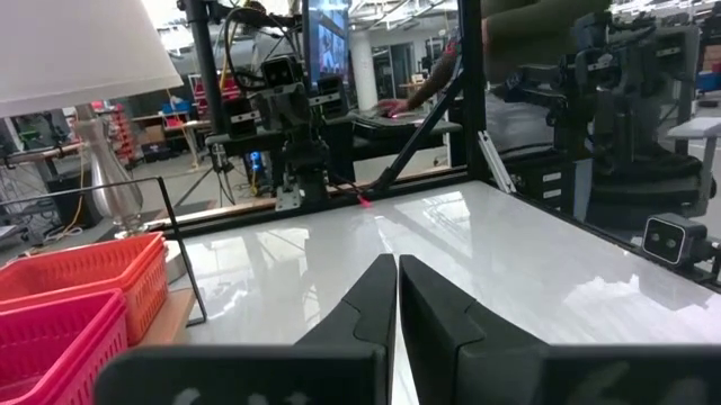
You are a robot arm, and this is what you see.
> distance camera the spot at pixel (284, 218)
0.796 m
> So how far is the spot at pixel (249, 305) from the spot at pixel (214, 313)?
0.048 m
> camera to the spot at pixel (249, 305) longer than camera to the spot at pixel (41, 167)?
No
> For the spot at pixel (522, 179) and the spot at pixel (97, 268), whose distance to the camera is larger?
The spot at pixel (522, 179)
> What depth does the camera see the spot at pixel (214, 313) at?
0.502 m
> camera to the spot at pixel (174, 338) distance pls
0.346 m
